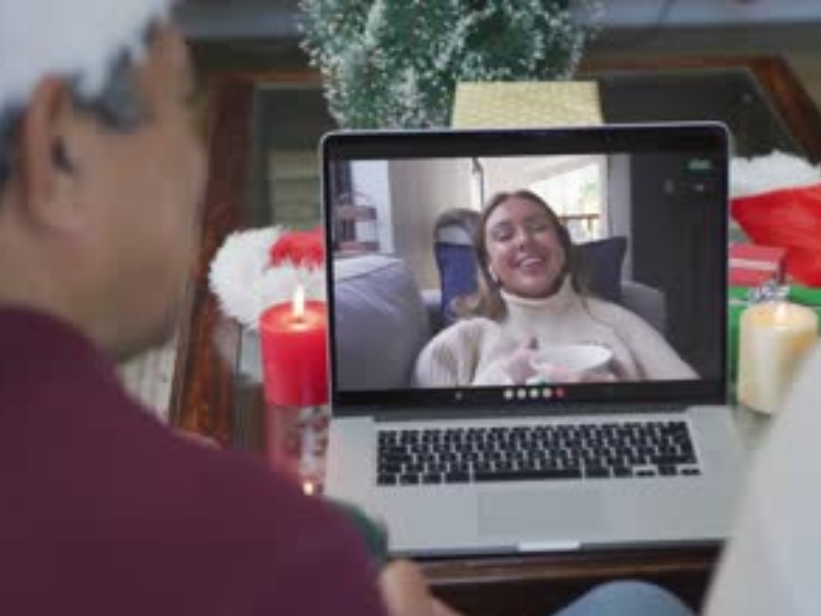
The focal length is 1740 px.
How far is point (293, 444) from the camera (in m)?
1.430
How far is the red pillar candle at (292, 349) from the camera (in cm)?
146.6
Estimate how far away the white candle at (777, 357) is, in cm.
145.3
